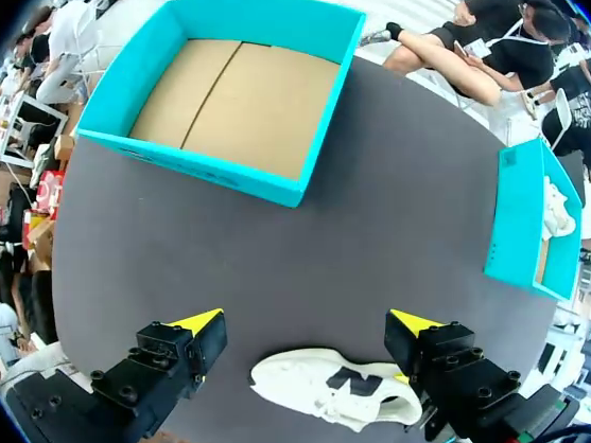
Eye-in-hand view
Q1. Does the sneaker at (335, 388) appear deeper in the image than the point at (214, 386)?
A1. No.

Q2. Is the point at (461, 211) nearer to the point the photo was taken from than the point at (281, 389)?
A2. No.

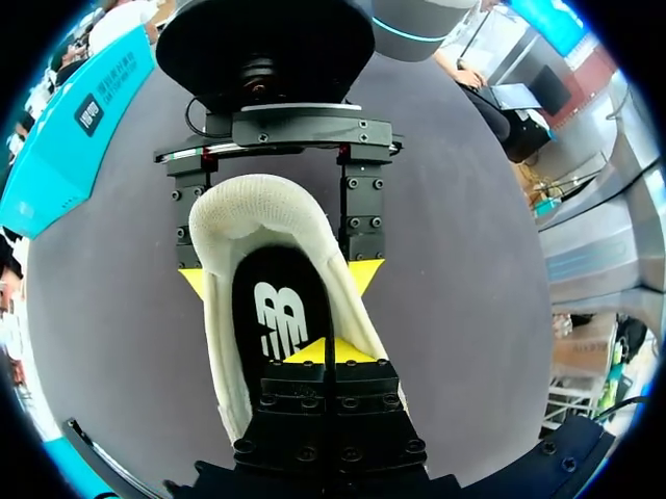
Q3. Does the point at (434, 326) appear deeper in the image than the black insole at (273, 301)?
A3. Yes.

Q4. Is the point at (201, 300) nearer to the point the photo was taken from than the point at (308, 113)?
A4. No.

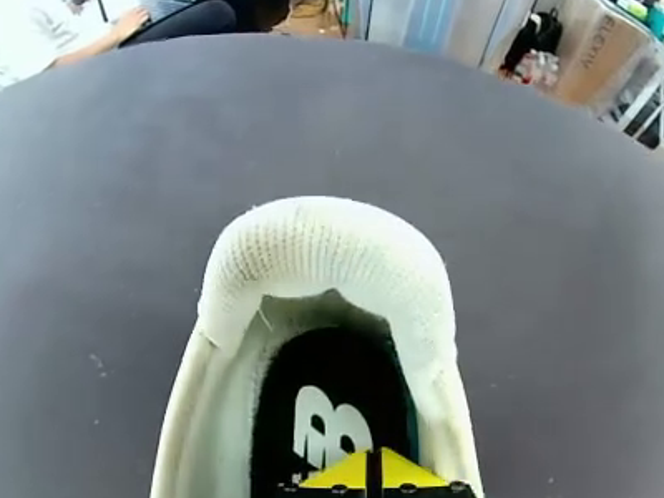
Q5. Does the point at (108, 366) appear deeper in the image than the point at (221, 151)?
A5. No.

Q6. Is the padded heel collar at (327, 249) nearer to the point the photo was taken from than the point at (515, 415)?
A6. Yes.

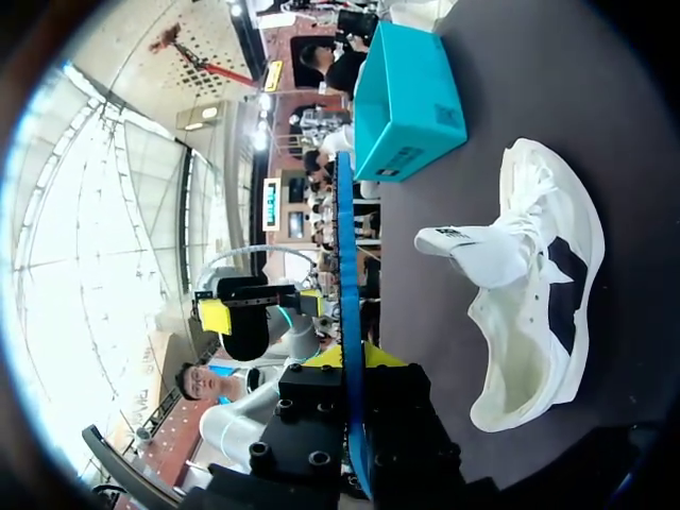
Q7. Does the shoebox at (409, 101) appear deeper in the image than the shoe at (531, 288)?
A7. Yes.

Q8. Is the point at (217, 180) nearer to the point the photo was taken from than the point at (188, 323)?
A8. No.

